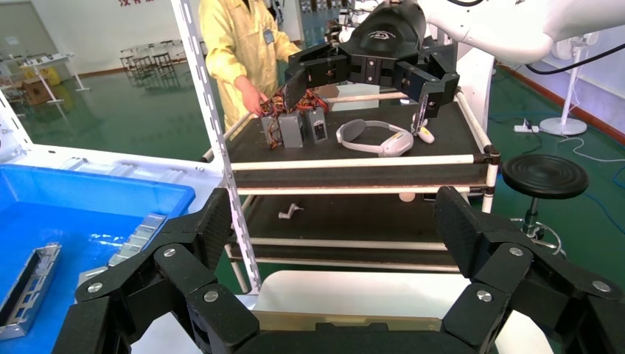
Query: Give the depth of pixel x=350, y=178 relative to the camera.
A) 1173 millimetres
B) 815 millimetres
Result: A) 1173 millimetres
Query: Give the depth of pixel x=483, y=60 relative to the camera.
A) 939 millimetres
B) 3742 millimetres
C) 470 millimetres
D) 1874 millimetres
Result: D) 1874 millimetres
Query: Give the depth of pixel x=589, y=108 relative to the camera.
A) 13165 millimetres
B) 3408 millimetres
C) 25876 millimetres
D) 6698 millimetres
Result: B) 3408 millimetres
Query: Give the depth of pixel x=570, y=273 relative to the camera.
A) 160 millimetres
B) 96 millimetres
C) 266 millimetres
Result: B) 96 millimetres
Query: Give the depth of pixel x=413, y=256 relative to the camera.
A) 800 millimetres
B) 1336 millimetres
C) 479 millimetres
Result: B) 1336 millimetres
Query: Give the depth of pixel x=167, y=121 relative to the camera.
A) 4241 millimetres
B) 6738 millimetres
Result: A) 4241 millimetres
